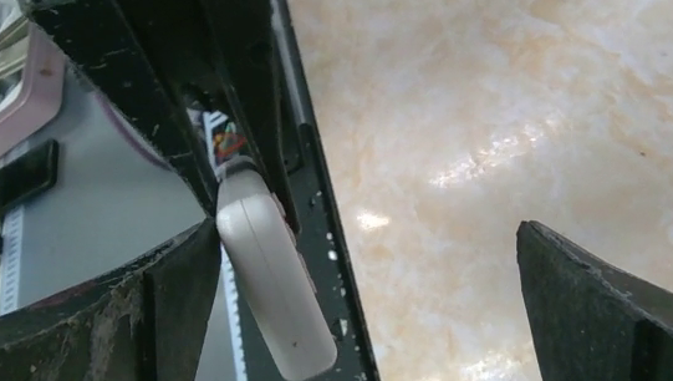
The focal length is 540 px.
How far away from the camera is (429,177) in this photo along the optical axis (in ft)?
1.51

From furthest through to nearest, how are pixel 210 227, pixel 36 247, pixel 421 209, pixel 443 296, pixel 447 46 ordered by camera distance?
pixel 36 247 > pixel 447 46 > pixel 421 209 > pixel 443 296 > pixel 210 227

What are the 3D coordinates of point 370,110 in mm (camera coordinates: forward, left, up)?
(515, -33, 78)

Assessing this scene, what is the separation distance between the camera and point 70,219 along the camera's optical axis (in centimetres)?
71.9

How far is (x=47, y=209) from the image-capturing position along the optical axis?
755 mm

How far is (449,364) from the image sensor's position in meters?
0.41

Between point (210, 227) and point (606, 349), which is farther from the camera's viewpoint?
point (210, 227)

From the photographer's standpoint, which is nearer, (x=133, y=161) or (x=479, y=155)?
(x=479, y=155)

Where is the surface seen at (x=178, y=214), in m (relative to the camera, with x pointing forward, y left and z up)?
(0.612, 0.173, -0.026)

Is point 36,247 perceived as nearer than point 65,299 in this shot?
No

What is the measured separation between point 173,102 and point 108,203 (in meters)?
0.56

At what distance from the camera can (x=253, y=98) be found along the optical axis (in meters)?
0.18

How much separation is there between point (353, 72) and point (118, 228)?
1.118ft

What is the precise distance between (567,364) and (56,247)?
0.73m

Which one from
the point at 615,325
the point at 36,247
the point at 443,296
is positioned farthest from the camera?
the point at 36,247

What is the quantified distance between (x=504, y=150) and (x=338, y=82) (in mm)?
195

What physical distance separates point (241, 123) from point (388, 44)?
36.7cm

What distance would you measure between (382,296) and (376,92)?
0.19 meters

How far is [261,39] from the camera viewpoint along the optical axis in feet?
0.56

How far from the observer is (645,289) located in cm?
9.5

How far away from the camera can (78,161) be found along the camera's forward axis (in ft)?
2.47

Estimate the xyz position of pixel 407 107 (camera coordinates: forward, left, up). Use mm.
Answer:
(491, -66, 77)

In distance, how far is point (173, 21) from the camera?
0.17 metres
